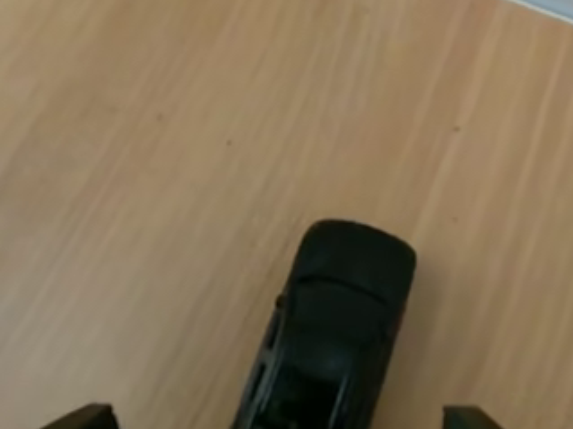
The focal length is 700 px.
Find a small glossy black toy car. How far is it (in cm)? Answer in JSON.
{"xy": [322, 368], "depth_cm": 14.5}
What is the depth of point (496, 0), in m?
0.20
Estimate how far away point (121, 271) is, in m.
0.17
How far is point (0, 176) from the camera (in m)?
0.18
